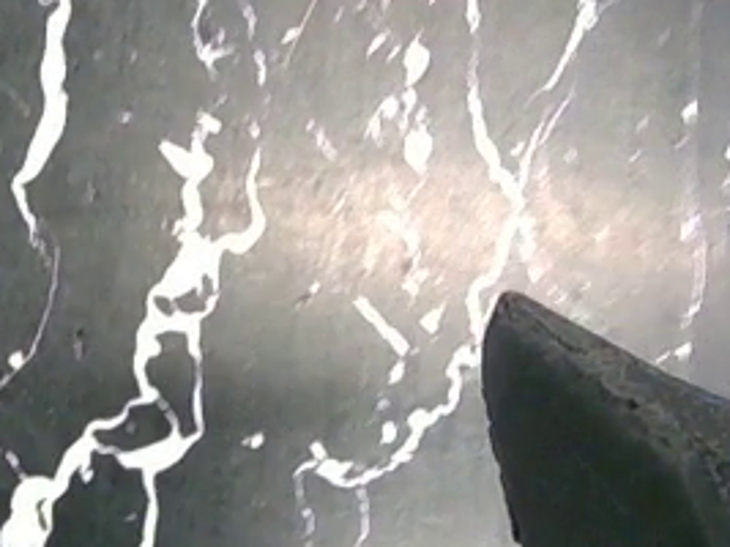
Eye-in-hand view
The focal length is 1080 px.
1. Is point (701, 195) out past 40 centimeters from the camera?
no
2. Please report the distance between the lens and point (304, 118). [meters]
0.267 meters
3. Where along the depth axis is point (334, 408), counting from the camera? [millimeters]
264 millimeters
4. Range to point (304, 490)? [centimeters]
26.2 centimeters
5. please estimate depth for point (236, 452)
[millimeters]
260 millimeters
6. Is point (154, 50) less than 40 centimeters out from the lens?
yes
